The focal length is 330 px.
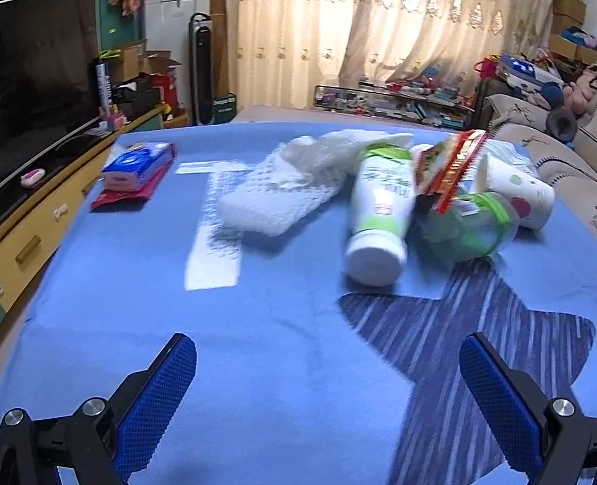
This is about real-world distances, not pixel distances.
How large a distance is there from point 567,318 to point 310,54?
9.309 feet

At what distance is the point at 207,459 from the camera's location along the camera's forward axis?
5.28 inches

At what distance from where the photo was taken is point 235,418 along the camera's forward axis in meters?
0.154

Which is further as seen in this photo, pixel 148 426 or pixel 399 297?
pixel 399 297

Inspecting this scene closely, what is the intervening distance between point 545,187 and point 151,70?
2321 mm

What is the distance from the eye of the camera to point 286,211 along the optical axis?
27.3cm

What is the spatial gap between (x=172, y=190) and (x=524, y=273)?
1.183 ft

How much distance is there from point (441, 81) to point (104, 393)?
9.903 ft

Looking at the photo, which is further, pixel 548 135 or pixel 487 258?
pixel 548 135

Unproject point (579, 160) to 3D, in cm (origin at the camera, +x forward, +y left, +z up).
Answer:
(130.5, -159.0, 48.9)

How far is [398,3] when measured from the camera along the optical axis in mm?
2090

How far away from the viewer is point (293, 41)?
2.423m

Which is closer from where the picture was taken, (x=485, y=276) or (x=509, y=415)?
(x=509, y=415)

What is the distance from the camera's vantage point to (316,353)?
18.7 cm

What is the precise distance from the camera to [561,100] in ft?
5.197

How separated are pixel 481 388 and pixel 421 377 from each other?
99 mm

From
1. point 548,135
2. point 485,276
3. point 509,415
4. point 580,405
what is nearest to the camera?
point 509,415

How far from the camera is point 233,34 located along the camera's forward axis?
240.9cm

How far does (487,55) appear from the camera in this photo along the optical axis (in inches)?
85.33

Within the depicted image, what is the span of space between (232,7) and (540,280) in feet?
9.850

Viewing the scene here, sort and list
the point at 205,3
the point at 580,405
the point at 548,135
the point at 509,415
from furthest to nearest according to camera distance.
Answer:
the point at 205,3 > the point at 548,135 > the point at 580,405 > the point at 509,415

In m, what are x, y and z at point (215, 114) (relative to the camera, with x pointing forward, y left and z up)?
(2.442, 0.685, 1.029)

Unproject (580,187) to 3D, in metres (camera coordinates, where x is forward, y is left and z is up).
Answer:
(1.014, -1.226, 0.252)
